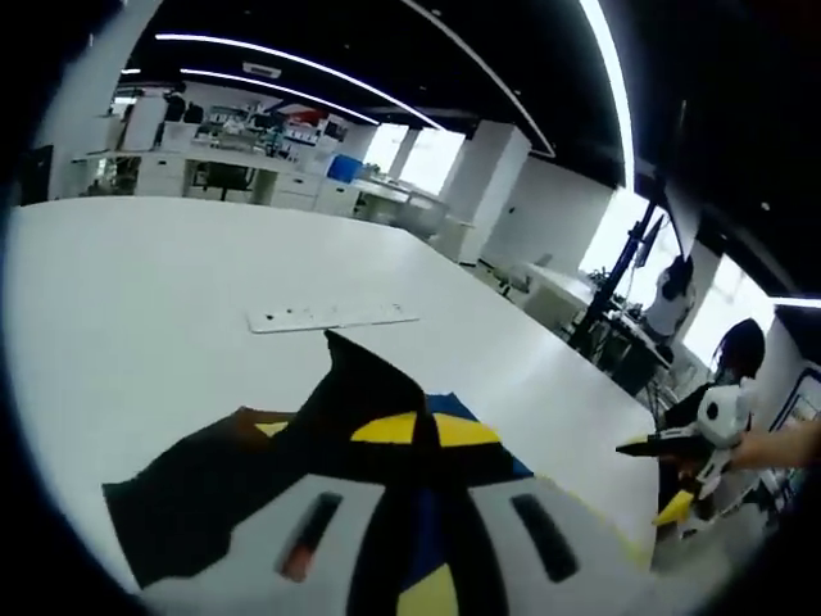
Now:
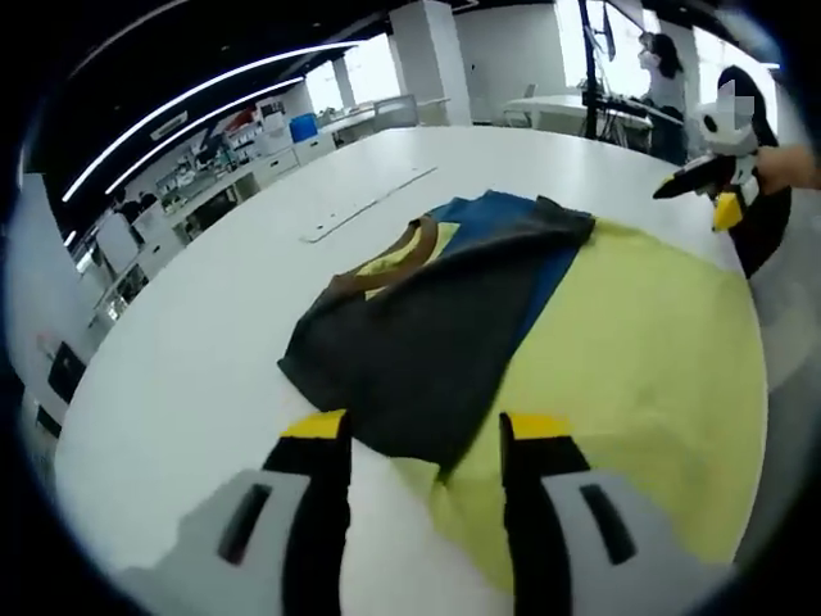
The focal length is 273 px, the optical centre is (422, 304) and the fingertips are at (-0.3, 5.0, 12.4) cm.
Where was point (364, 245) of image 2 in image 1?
[293, 383]
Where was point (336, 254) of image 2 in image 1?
[262, 371]
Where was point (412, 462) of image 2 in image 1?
out of view
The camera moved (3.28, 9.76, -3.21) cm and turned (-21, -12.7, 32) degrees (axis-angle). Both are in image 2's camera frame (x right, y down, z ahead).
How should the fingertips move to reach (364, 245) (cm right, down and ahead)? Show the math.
Same point in image 1: (293, 383)
Lens distortion: too large to triangulate
Estimated depth ≈ 32.2 cm
Right of the camera ≈ -7.0 cm
Down from the camera ≈ -7.1 cm
Offset = (right, down, depth) - fingertips = (-7.0, -7.1, 32.2) - (-0.3, 5.0, 12.4) = (-6.7, -12.1, 19.8) cm
Between the fingers? no
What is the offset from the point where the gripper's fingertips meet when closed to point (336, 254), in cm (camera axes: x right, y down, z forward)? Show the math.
Same point in image 1: (262, 371)
Lens distortion: too large to triangulate
Estimated depth ≈ 32.0 cm
Right of the camera ≈ -10.6 cm
Down from the camera ≈ -6.1 cm
Offset = (right, down, depth) - fingertips = (-10.6, -6.1, 32.0) - (-0.3, 5.0, 12.4) = (-10.3, -11.1, 19.6) cm
Between the fingers? no
